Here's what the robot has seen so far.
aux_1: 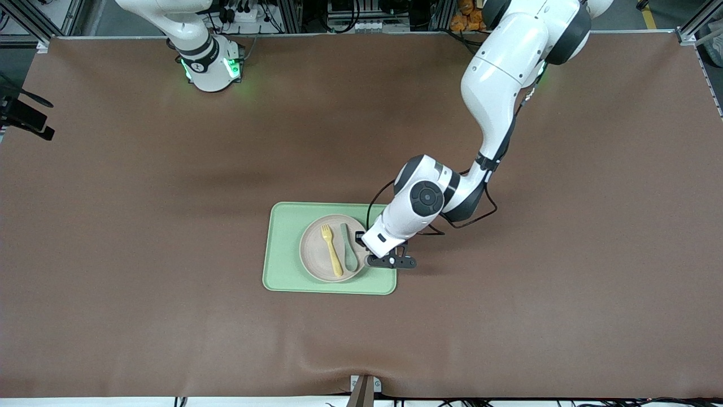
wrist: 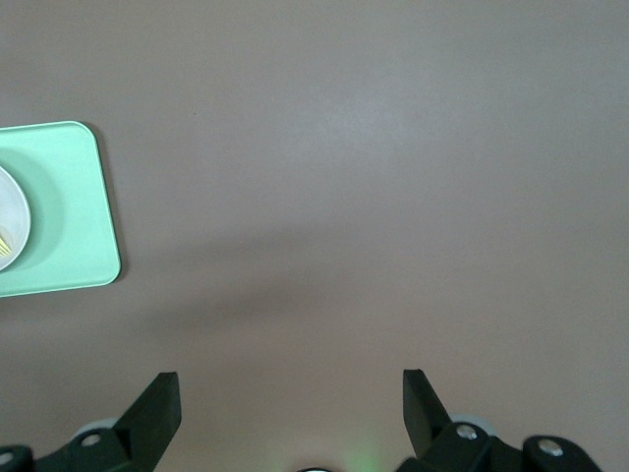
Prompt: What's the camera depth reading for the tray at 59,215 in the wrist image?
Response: 24.2 in

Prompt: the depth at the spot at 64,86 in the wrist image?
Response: 22.9 in

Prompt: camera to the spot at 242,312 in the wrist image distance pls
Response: 25.7 in

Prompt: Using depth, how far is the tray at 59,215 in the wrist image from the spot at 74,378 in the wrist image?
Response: 11.4 in

